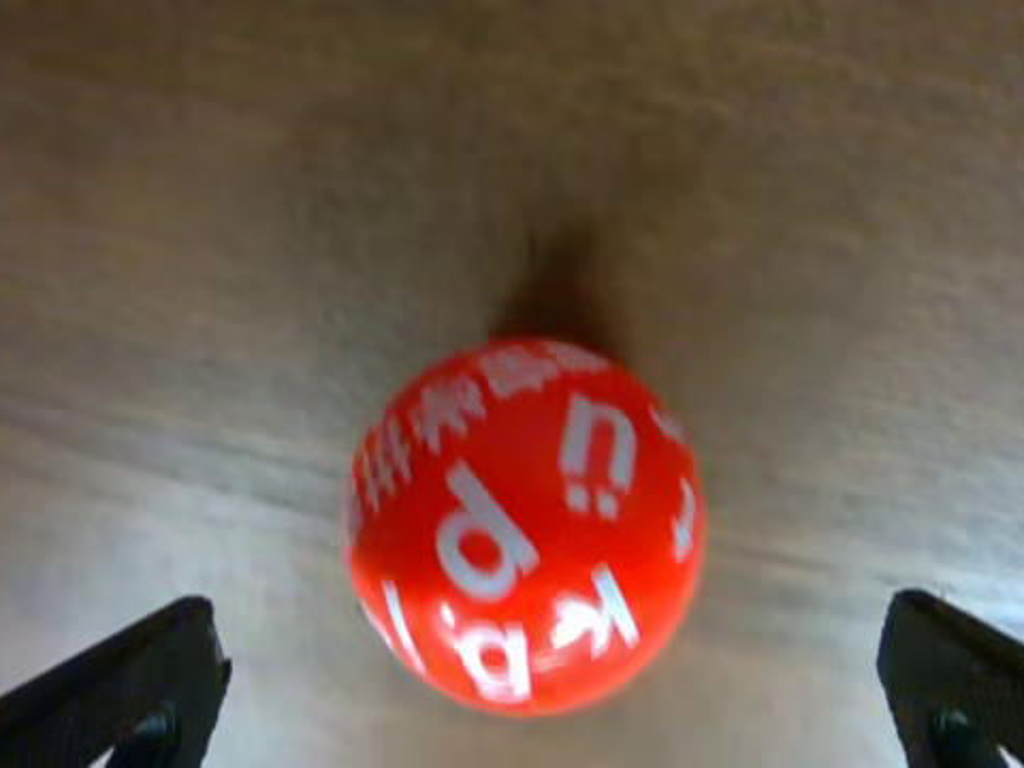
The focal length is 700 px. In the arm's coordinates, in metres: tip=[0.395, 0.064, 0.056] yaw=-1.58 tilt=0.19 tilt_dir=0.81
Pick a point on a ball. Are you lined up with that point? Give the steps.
Ball: at (525, 502)
Spot straight below the gripper: (555, 614)
Offset right in the picture ≈ -0.005 m
Offset up in the picture ≈ 0.015 m
Picture right, in the arm's axes = (cos(yaw), sin(yaw)) = (cos(-1.58), sin(-1.58)) = (-0.009, -1.000)
Picture up, in the arm's axes = (-sin(yaw), cos(yaw)) = (1.000, -0.009)
Move = offset right × picture right + offset up × picture up = -0.005 × (-0.009, -1.000) + 0.015 × (1.000, -0.009) = (0.015, 0.005) m
Goal = tip + move = (0.395, 0.064) + (0.015, 0.005) = (0.410, 0.069) m
Length of the move = √(0.015² + 0.005²) = 0.016 m
Lined up (within 0.02 m)? 0.016 < 0.02, so yes
